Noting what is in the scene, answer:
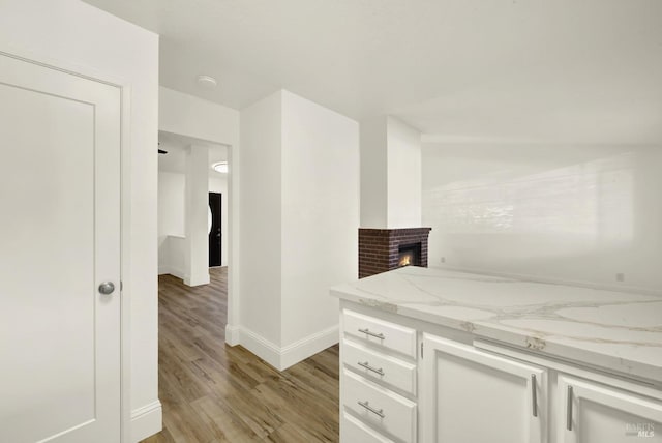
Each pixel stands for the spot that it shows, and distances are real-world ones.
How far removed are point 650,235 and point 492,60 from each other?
15.9ft

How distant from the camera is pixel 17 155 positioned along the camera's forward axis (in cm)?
130

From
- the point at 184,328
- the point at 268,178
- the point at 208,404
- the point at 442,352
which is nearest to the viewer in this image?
the point at 442,352

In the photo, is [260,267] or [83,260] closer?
[83,260]

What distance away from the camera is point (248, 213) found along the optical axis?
2883 millimetres

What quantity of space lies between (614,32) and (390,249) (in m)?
2.44

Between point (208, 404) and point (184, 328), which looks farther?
point (184, 328)

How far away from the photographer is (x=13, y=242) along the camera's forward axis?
130 centimetres

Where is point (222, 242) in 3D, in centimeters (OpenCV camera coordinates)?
(-306, 60, 775)

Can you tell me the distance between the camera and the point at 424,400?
3.68 ft

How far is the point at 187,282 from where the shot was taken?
5297 millimetres

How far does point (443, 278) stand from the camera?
5.39ft

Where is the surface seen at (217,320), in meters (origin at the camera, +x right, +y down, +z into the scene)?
(-1.48, 1.29, 3.59)

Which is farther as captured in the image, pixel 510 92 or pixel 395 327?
pixel 510 92

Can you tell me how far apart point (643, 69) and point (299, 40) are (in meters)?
2.79

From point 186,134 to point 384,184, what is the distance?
7.20 feet

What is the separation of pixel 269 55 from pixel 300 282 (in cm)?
194

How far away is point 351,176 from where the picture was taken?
3.29 meters

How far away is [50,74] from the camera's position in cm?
139

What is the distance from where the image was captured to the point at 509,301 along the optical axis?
121cm

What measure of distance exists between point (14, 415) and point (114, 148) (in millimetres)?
1391

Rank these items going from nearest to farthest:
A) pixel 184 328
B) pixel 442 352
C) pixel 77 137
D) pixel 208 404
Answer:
pixel 442 352 → pixel 77 137 → pixel 208 404 → pixel 184 328

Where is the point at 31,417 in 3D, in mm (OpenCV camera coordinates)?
(-1465, 959, 1340)
